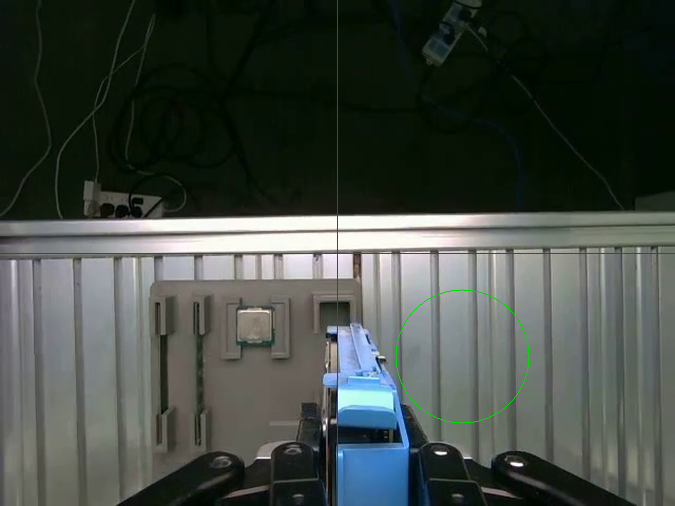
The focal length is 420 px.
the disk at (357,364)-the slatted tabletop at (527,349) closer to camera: disk
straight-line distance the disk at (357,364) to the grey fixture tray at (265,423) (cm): 29
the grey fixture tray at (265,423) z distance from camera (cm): 42
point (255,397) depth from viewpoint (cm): 41
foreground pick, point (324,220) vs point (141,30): point (324,220)
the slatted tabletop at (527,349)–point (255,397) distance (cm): 29
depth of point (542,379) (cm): 44
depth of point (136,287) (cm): 42
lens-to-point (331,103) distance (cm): 125
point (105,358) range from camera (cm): 41
